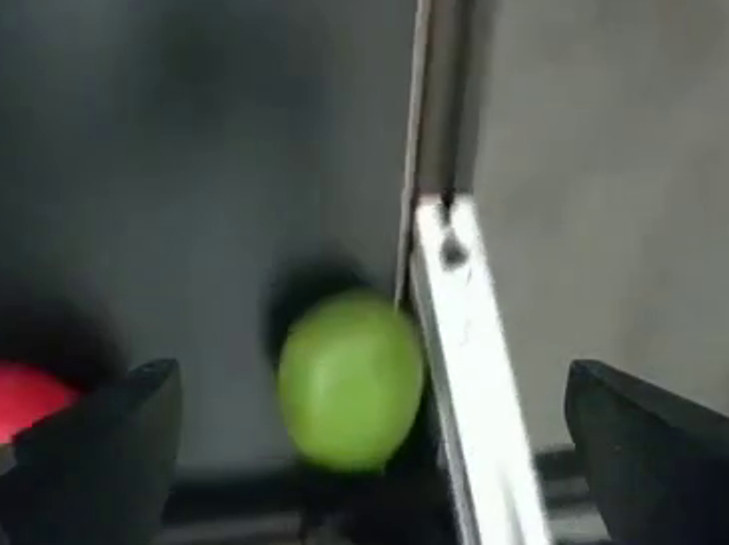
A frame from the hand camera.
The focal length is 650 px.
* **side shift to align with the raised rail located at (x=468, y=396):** 1.2 inches to the right
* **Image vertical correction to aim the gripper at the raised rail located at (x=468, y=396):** down
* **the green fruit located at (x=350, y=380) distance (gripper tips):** 3.1 inches
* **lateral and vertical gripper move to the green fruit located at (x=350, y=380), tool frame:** 0.1 inches to the left / 1.4 inches down
